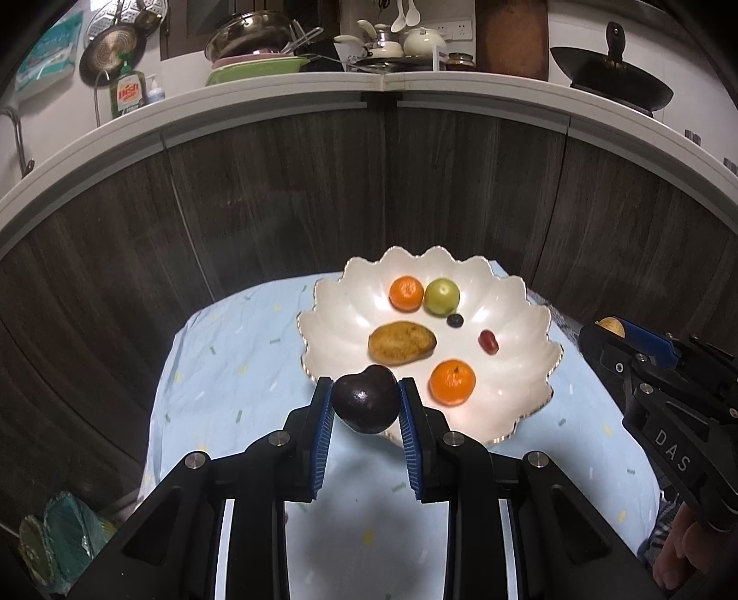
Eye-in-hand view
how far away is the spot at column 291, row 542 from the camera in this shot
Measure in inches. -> approx. 7.1 in
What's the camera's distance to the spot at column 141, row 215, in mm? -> approx. 306 mm
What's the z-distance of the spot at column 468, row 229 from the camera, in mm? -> approx. 523 mm
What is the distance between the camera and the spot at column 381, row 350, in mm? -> approx. 301 mm
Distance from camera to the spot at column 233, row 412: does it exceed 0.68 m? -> no
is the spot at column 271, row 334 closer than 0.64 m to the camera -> yes
